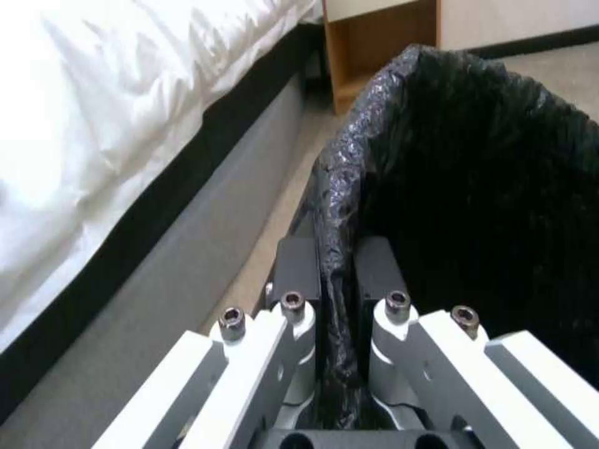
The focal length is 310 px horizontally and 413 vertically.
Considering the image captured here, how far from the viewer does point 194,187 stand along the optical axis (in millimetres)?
632

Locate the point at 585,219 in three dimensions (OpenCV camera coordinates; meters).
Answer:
(0.156, -0.003, 0.168)

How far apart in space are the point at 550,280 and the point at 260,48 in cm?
73.7

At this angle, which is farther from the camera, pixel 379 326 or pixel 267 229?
pixel 267 229

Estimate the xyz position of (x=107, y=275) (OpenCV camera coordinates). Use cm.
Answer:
(-29.3, 5.4, 45.8)

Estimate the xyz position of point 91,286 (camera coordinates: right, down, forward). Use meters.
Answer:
(-0.301, 0.063, 0.434)

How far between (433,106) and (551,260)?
0.108m

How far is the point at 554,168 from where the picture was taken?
17.0 centimetres

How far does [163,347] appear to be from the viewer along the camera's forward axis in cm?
57.2

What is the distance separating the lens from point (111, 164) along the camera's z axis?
0.415 metres

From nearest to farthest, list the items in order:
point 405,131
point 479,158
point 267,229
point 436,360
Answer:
point 436,360 → point 405,131 → point 479,158 → point 267,229

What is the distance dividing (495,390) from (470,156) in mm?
139

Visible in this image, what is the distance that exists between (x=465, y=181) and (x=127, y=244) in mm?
484

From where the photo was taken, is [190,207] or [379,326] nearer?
[379,326]

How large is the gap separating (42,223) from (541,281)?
17.63 inches

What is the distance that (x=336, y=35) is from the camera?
120.6 centimetres

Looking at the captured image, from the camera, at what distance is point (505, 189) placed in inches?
7.17

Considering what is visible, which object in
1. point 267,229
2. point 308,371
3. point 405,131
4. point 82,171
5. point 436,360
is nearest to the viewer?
point 436,360

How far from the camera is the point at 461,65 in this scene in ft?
0.505

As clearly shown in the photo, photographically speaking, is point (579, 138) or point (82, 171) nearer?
point (579, 138)

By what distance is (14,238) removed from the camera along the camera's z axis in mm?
303

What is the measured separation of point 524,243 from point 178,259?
21.63 inches

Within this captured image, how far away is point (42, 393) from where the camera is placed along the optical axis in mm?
400
